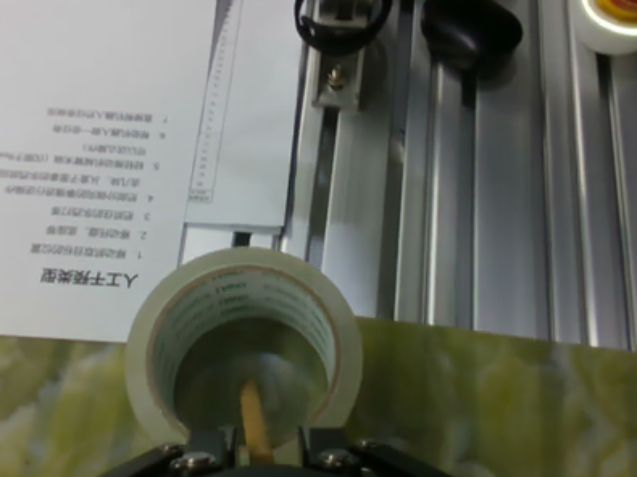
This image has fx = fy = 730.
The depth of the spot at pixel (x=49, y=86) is 42.9 centimeters.
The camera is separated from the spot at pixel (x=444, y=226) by 39.7 centimeters.
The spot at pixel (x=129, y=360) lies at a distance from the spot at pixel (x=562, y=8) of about 34.8 centimeters.
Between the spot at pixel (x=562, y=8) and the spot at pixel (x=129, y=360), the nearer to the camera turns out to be the spot at pixel (x=129, y=360).
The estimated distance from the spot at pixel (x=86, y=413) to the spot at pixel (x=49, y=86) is 20.1 centimeters.
